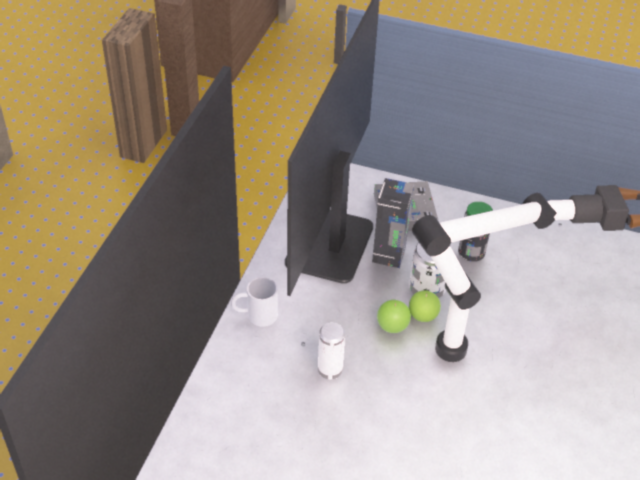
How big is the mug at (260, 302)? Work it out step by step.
Real span ~ 9.1 cm
Edge pixels: (247, 289), (276, 318)
Span in pixels = sqrt((276 - 247)**2 + (318 - 289)**2) = 41 px
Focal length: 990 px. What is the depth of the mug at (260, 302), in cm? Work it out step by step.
Distance = focal length * real span / span in pixels = 990 * 9.1 / 41 = 219.7 cm
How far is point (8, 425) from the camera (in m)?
1.84
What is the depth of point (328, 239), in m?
2.40
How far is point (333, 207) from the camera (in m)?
2.26
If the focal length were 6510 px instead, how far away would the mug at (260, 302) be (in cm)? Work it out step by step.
Distance = focal length * real span / span in pixels = 6510 * 9.1 / 41 = 1444.9 cm
